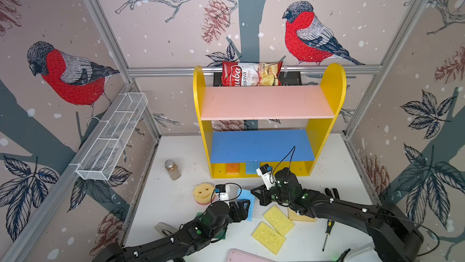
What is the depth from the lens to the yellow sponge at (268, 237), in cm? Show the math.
True size ≈ 12.9 cm
Edge pixels: (255, 227), (281, 247)
Size in the image = √((281 − 255)² + (247 − 227)²) = 33 px
Focal length ≈ 200 px
Depth = focal length × true size ÷ size in the image = 200 × 12.9 ÷ 33 = 78.2 cm
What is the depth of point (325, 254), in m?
0.81
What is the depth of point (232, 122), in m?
1.22
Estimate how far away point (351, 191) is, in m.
0.96
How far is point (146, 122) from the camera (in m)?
1.16
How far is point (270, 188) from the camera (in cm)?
75.6
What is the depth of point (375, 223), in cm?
45.1
